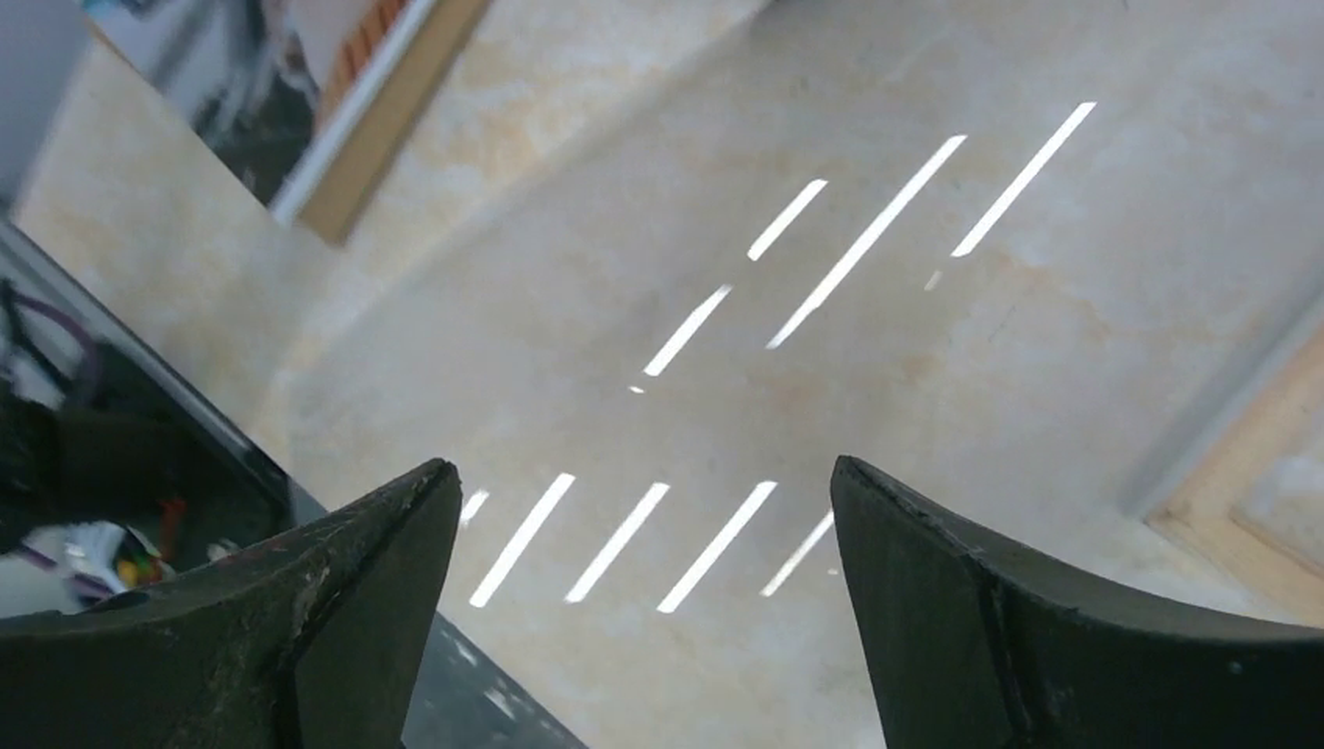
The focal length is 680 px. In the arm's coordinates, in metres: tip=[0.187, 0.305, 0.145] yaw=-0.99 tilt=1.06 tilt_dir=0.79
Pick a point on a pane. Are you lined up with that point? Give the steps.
Pane: pixel (781, 375)
Where the gripper would land if lowered vertically: (764, 478)
Gap right in the picture ≈ 0.009 m
Gap up in the picture ≈ 0.042 m
Picture right, in the arm's axes = (cos(yaw), sin(yaw)) = (cos(-0.99), sin(-0.99)) = (0.549, -0.836)
Picture up, in the arm's axes = (-sin(yaw), cos(yaw)) = (0.836, 0.549)
Move = gap right * picture right + gap up * picture up = 0.009 * (0.549, -0.836) + 0.042 * (0.836, 0.549) = (0.040, 0.016) m
New position = tip + move = (0.187, 0.305) + (0.040, 0.016) = (0.227, 0.321) m
Distance to move = sqrt(0.040^2 + 0.016^2) = 0.043 m
Lined up (within 0.02 m)? 0.043 >= 0.02, so no
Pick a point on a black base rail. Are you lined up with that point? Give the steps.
Black base rail: pixel (94, 453)
Where the gripper would land if lowered vertically: (764, 478)
Gap right in the picture ≈ -0.334 m
Gap up in the picture ≈ 0.011 m
Picture right, in the arm's axes = (cos(yaw), sin(yaw)) = (cos(-0.99), sin(-0.99)) = (0.549, -0.836)
Picture up, in the arm's axes = (-sin(yaw), cos(yaw)) = (0.836, 0.549)
Move = gap right * picture right + gap up * picture up = -0.334 * (0.549, -0.836) + 0.011 * (0.836, 0.549) = (-0.174, 0.285) m
New position = tip + move = (0.187, 0.305) + (-0.174, 0.285) = (0.013, 0.590) m
Distance to move = sqrt((-0.174)^2 + 0.285^2) = 0.334 m
Lined up (within 0.02 m)? 0.334 >= 0.02, so no
